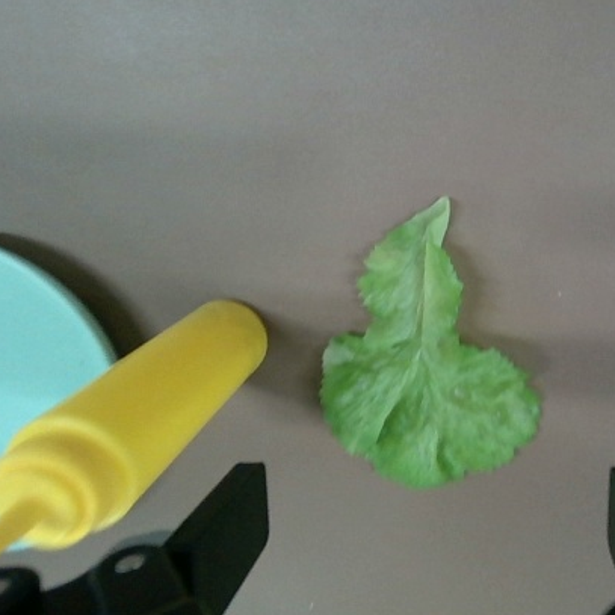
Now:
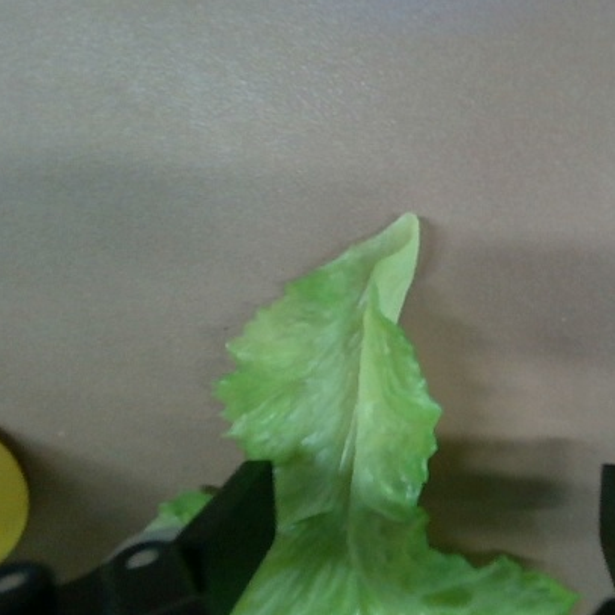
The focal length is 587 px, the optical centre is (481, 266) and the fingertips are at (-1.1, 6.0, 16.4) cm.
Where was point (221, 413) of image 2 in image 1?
[359, 294]
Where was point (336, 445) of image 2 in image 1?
[413, 306]
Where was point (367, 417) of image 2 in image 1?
[429, 291]
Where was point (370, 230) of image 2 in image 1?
[425, 204]
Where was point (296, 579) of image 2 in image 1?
[397, 371]
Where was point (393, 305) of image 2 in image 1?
[438, 240]
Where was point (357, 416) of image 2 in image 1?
[424, 291]
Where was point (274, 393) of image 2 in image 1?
[384, 284]
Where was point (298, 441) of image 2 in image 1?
[396, 306]
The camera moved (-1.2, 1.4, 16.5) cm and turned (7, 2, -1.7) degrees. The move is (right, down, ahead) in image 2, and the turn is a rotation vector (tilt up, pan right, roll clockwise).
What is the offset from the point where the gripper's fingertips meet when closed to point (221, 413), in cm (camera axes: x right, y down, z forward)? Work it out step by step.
Same point in image 1: (359, 294)
Lens distortion: small
With the camera's turn undone = (359, 294) rotated by (-7, -2, 1.7) degrees = (334, 363)
Parallax in x = 334 - 221 = 113 px
Pixels from centre = 334 - 481 = -147 px
Depth = (focal length · move right - pixels from centre · move ahead) / parallax = (587 · (-1.2) - (-147) · 16.5) / 113 = (-704.4 - (-2425.5)) / 113 = 1721.1 / 113 = 15.2 cm
Right of the camera = (x - centre x) · depth / focal length = (221 - 481) · 15.2 / 587 = -6.7 cm
Down from the camera = (y - centre y) · depth / focal length = (413 - 266) · 15.2 / 587 = 3.8 cm
From the fingertips = (right, down, depth) - fingertips = (-6.7, 3.8, 15.2) - (-1.1, 6.0, 16.4) = (-5.6, -2.2, -1.2) cm
Between the fingers? no
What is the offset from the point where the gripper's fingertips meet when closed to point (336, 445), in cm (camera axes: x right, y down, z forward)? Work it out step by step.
Same point in image 1: (413, 306)
Lens distortion: small
With the camera's turn undone = (413, 306) rotated by (-7, -2, 1.7) degrees = (389, 377)
Parallax in y = 377 - 445 = -68 px
Pixels from centre = 377 - 266 = 111 px
Depth = (focal length · move down - pixels from centre · move ahead) / parallax = (587 · 1.4 - 111 · 16.5) / (-68) = (821.8 - 1831.5) / (-68) = -1009.7 / (-68) = 14.8 cm
Right of the camera = (x - centre x) · depth / focal length = (336 - 481) · 14.8 / 587 = -3.7 cm
Down from the camera = (y - centre y) · depth / focal length = (445 - 266) · 14.8 / 587 = 4.5 cm
From the fingertips = (right, down, depth) - fingertips = (-3.7, 4.5, 14.8) - (-1.1, 6.0, 16.4) = (-2.6, -1.5, -1.6) cm
Between the fingers? maybe
